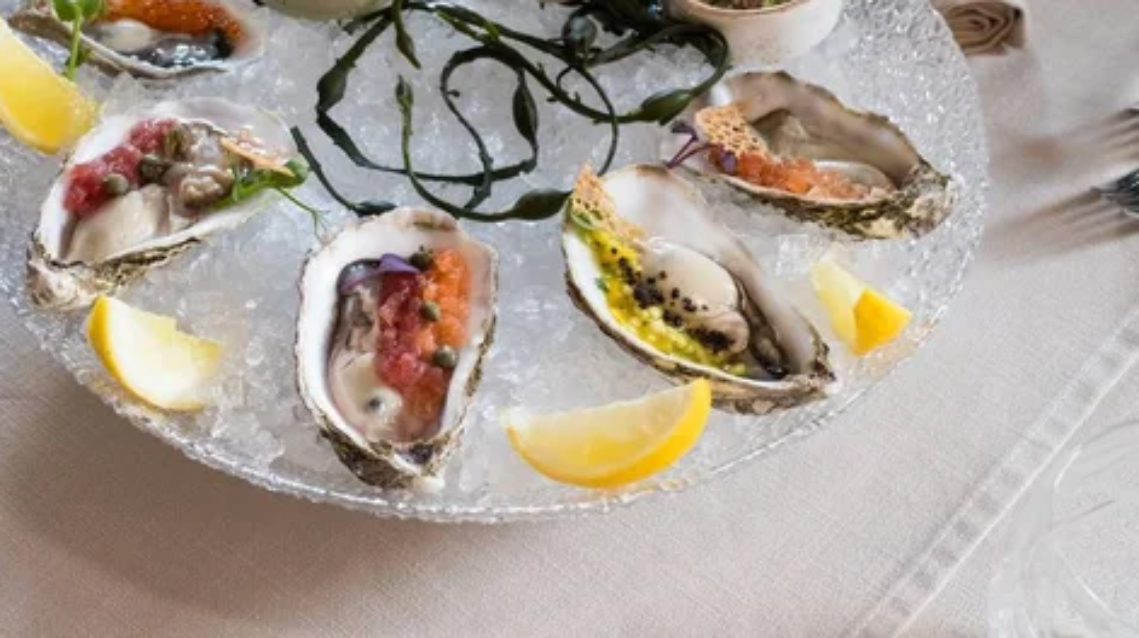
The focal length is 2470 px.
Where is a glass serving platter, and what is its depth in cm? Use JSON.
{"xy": [530, 259], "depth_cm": 84.5}
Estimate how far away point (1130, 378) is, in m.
0.85
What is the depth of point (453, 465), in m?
0.78
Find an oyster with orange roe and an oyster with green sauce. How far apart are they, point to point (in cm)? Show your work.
Oyster with orange roe: at (395, 341), depth ≈ 80.5 cm
Oyster with green sauce: at (685, 293), depth ≈ 82.0 cm
Gap in the image plane ≈ 9.7 cm
Depth gap = 82.0 - 80.5 = 1.5 cm
Distance = √(gap in the image plane² + depth gap²) = √(9.7² + 1.5²) = 9.8 cm
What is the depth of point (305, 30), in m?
0.92
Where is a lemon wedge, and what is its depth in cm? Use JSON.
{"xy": [613, 436], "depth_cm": 76.3}
